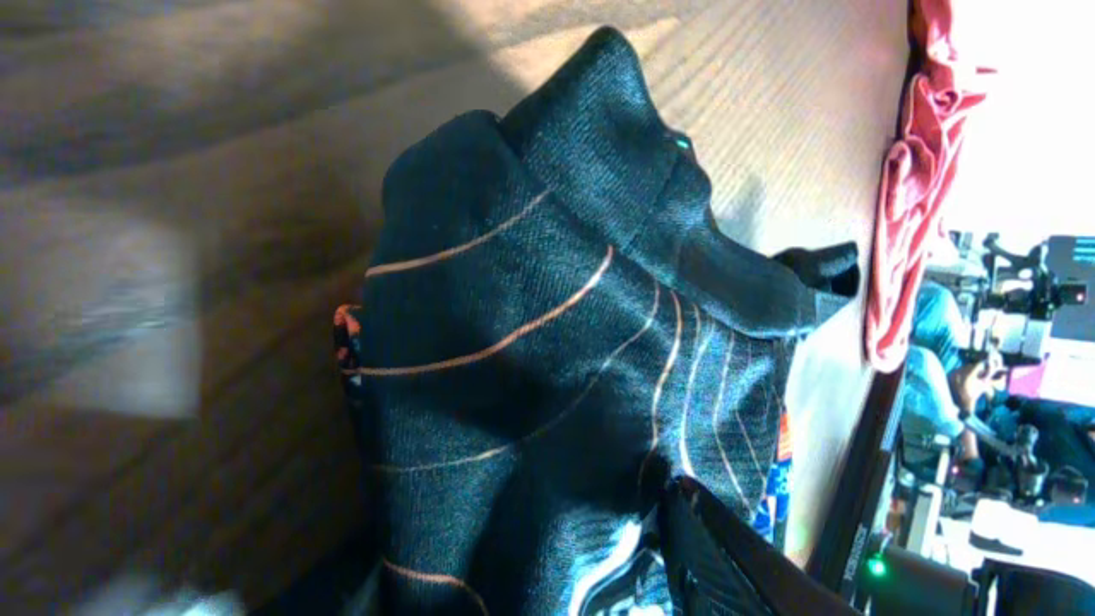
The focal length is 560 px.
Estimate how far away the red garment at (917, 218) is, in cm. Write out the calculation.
Physical span ≈ 24.6 cm
Opposite edges: (888, 370), (951, 41)
Span in pixels = sqrt((951 - 888)^2 + (370 - 41)^2) = 335 px
Depth = focal length * physical span / span in pixels = 560 * 24.6 / 335 = 41.1 cm
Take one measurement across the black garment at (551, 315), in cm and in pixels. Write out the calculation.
Physical span ≈ 5.9 cm
Opposite edges: (438, 129), (658, 490)
Span in pixels = sqrt((658 - 438)^2 + (490 - 129)^2) = 423 px
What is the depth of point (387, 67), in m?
0.079
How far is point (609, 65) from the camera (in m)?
0.070
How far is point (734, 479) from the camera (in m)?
0.101
